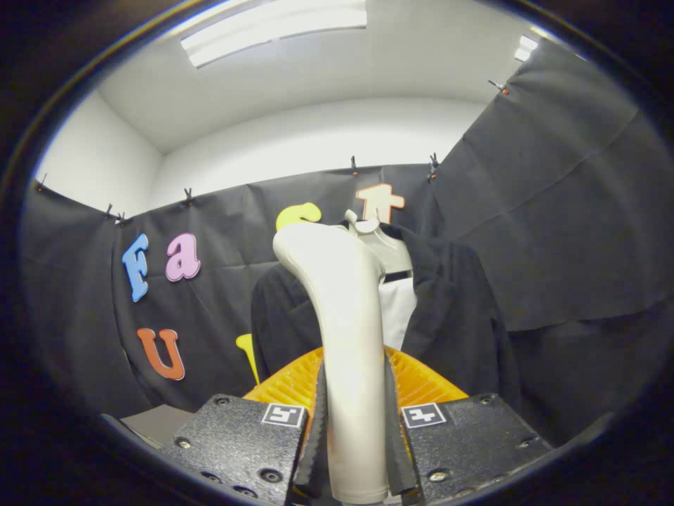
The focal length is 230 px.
> The dark jacket seen at (459, 309): less than 70 centimetres from camera?
Yes
> I'd like the distance from the camera to the spot at (497, 379).
Around 24.4 centimetres
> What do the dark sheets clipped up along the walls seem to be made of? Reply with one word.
Fabric
> which one is more distant the spot at (388, 243) or the white shirt panel seen at (397, 309)
The spot at (388, 243)
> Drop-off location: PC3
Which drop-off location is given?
It is PC3
> How far is the spot at (459, 355) away from the white shirt panel seen at (397, 309)?
Around 13.4 centimetres
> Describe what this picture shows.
A gripper holds a smooth, curved off-white piece in front of a mannequin wearing a dark jacket, with colourful letters hung on black sheets behind it.
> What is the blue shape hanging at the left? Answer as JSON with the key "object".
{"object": "letter F"}
